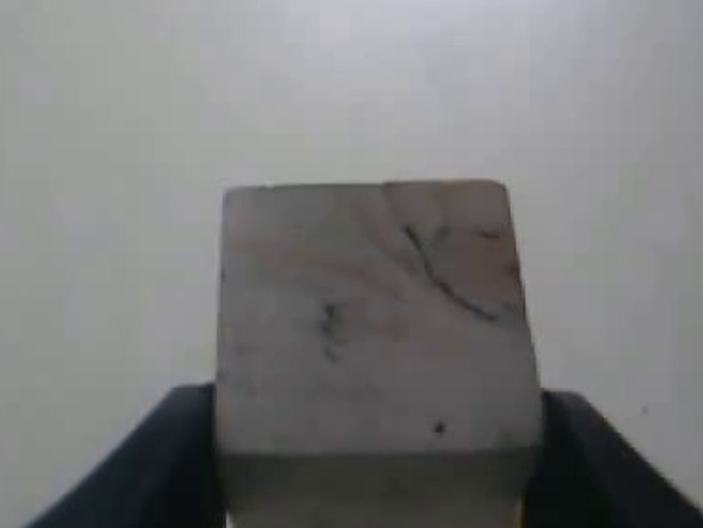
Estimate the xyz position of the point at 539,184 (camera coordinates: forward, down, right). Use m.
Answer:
(0.429, -0.037, 0.088)

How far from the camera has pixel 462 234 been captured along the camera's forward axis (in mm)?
116

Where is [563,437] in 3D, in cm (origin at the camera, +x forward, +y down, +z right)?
(10.9, 2.0, 2.5)

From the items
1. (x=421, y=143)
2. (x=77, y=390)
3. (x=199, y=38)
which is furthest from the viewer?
(x=199, y=38)

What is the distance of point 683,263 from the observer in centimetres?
39.9

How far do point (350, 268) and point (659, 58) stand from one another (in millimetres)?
389

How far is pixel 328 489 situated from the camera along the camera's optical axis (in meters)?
0.091

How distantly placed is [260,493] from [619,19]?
42.0cm

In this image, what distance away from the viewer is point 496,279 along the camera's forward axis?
0.372ft

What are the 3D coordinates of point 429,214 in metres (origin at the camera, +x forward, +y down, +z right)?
(0.118, -0.006, 0.010)

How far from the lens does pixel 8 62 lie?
0.516 meters

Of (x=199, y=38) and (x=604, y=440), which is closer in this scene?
(x=604, y=440)

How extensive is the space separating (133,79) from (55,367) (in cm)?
16.8

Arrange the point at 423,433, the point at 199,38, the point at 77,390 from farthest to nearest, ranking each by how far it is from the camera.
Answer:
the point at 199,38
the point at 77,390
the point at 423,433

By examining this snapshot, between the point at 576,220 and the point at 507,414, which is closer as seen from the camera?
the point at 507,414

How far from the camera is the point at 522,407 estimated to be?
107 mm

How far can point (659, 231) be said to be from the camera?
0.409m

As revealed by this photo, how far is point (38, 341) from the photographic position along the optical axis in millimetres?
424

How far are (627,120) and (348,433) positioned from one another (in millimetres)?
373

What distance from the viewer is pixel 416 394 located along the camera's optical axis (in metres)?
0.108

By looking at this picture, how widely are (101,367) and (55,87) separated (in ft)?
0.575
